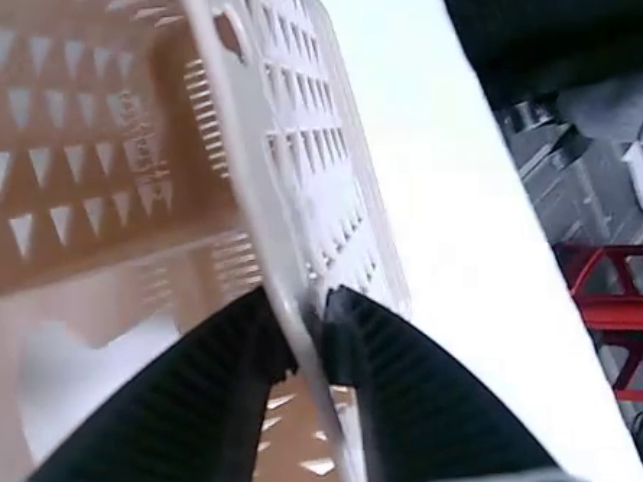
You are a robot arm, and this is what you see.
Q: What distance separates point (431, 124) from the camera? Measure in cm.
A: 38.0
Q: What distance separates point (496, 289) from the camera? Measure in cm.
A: 39.8
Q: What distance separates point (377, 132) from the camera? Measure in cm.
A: 35.2
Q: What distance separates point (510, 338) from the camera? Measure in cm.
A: 40.0
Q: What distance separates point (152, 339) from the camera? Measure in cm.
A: 25.6
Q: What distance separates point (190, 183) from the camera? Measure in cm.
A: 26.7
